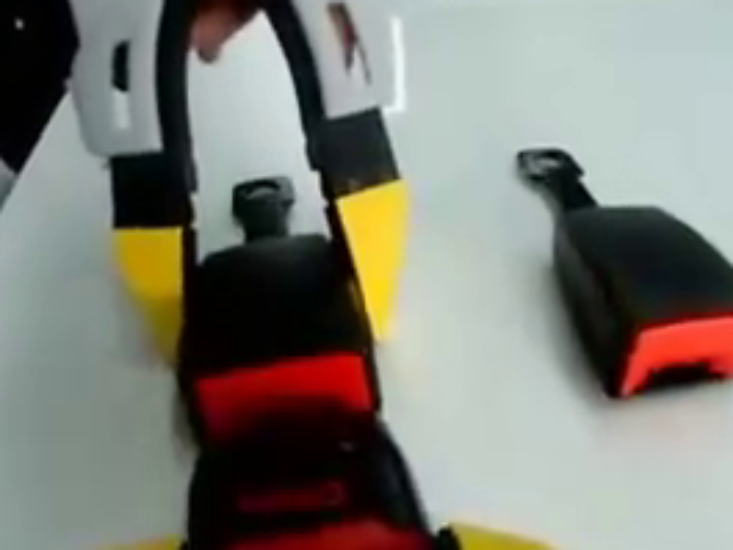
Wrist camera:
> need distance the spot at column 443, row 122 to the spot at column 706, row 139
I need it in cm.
16.1 cm.
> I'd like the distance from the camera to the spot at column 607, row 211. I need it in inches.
7.6 in.
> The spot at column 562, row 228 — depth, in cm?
19.2 cm.
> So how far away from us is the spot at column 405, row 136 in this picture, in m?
0.317 m.
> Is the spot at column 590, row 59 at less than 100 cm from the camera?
Yes.
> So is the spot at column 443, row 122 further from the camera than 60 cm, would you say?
No.
